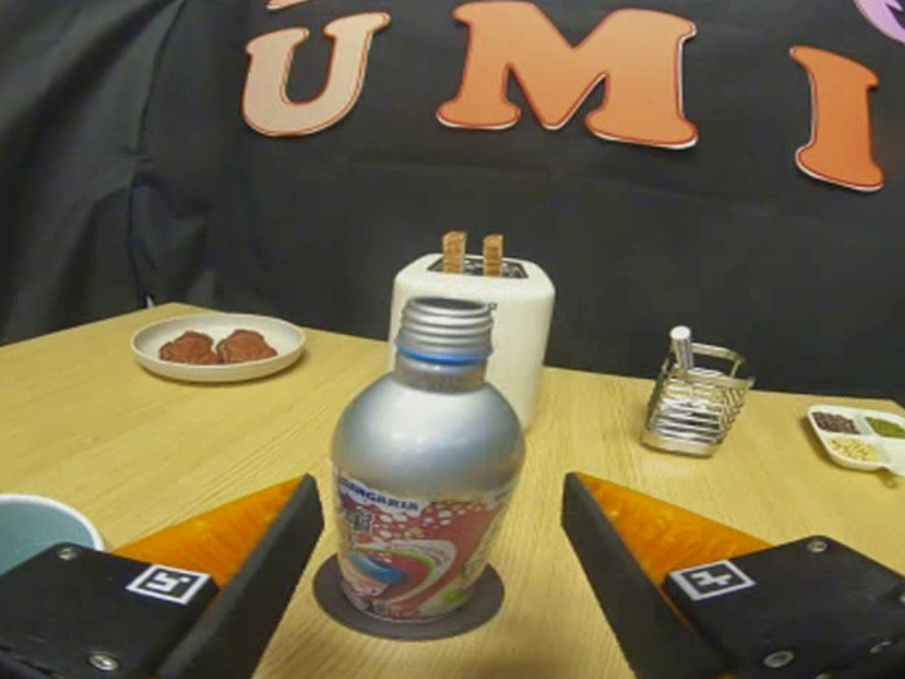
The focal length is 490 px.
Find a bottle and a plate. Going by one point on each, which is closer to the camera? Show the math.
Bottle: at (424, 450), depth: about 15.0 cm
Plate: at (200, 323), depth: about 56.4 cm
Comparison: 15.0 < 56.4
Answer: bottle
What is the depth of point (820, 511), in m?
0.26
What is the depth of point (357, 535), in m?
0.17
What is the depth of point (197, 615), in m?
0.07
